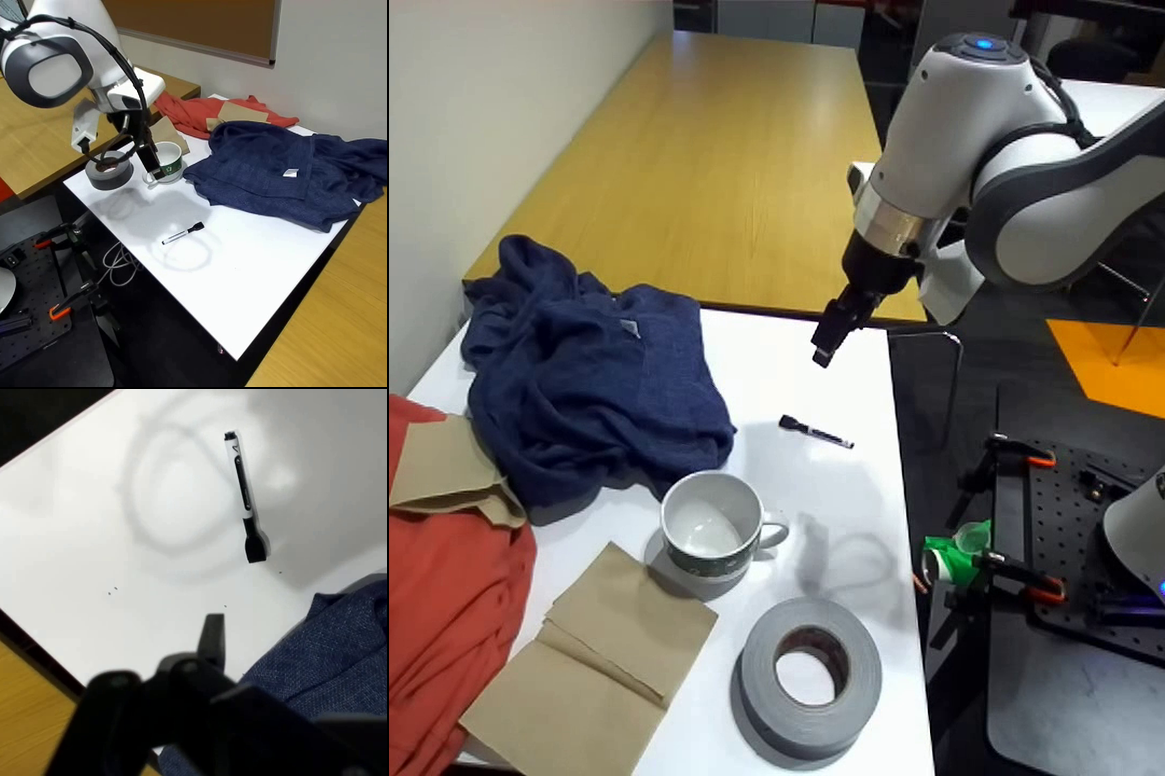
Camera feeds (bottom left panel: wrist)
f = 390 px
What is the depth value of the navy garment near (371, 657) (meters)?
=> 0.358
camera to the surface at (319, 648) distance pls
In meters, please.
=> 0.370
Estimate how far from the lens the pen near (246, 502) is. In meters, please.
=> 0.356
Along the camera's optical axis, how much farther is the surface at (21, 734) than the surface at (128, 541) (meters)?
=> 0.159
